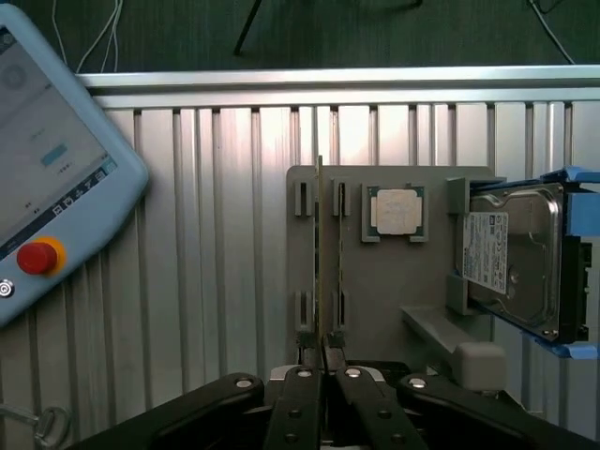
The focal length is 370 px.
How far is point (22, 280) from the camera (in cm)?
34.0
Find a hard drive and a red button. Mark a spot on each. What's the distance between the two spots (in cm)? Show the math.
Hard drive: pixel (523, 264), depth ≈ 25.3 cm
Red button: pixel (36, 257), depth ≈ 32.2 cm
Gap in the image plane ≈ 38.7 cm
Depth gap = 32.2 - 25.3 = 6.9 cm
Distance = sqrt(gap in the image plane^2 + depth gap^2) = sqrt(38.7^2 + 6.9^2) = 39.3 cm
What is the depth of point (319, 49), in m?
1.163
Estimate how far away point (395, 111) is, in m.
0.372
